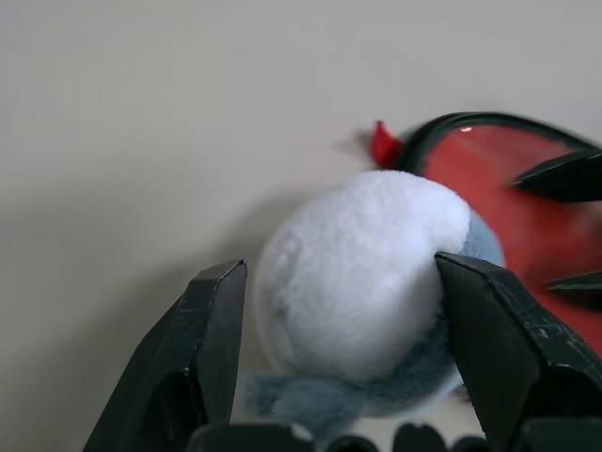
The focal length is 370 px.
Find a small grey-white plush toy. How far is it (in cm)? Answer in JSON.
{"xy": [352, 324], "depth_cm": 8.5}
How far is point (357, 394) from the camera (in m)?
0.085
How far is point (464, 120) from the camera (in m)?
0.210
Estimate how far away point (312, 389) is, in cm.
8.5
